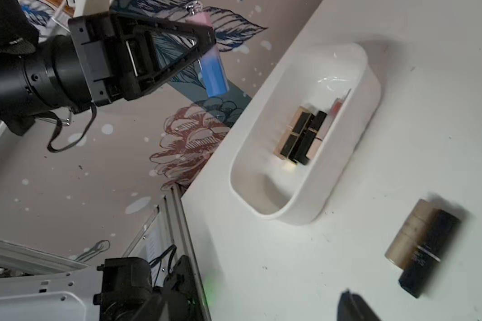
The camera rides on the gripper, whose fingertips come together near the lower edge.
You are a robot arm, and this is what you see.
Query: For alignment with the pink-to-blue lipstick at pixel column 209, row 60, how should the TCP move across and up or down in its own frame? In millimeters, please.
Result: 41 millimeters left, then 21 millimeters up
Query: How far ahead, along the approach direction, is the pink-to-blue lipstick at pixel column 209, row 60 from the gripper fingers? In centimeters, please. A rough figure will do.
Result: 22 centimeters
